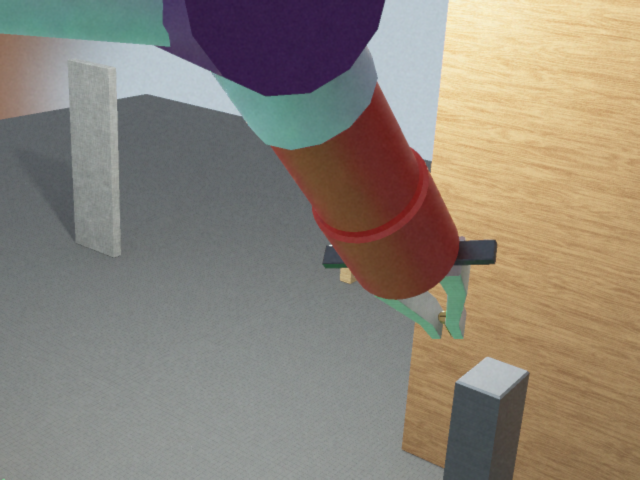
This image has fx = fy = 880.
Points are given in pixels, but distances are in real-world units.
Estimate the distance that separates the point at (71, 186) and the point at (148, 254). 3.3 feet
What's the length of the vector from the point at (295, 321) to the point at (439, 291)? 3.3 feet
Between the point at (400, 324) and the point at (441, 158), what's the distance? 3.8 feet
